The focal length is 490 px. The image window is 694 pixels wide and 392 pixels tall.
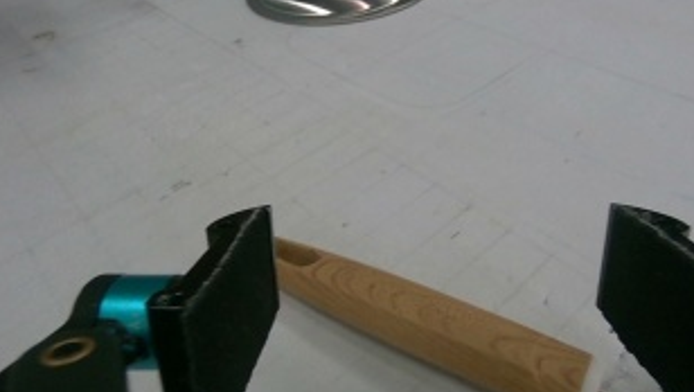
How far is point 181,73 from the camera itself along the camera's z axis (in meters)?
0.311

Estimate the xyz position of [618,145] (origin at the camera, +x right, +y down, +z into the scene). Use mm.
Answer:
(121, -23, 209)

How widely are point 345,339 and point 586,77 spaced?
19.3 cm

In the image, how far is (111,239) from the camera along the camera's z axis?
0.209 meters

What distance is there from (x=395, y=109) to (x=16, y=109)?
22.2cm

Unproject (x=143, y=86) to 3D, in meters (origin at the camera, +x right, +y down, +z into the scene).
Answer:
(-0.120, -0.065, 0.304)

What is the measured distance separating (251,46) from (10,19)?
8.89 inches

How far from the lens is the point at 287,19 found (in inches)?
13.88

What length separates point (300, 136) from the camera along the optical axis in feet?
0.805

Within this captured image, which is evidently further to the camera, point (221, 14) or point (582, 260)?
point (221, 14)

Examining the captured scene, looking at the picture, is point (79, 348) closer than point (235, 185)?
Yes

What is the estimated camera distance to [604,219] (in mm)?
178

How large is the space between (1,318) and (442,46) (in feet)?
0.834

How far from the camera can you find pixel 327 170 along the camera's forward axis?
0.730 ft

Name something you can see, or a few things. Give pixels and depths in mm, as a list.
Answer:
- handle [440,325]: 135 mm

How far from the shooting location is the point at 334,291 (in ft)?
0.502

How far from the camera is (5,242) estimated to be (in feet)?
0.709

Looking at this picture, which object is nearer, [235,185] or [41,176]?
[235,185]
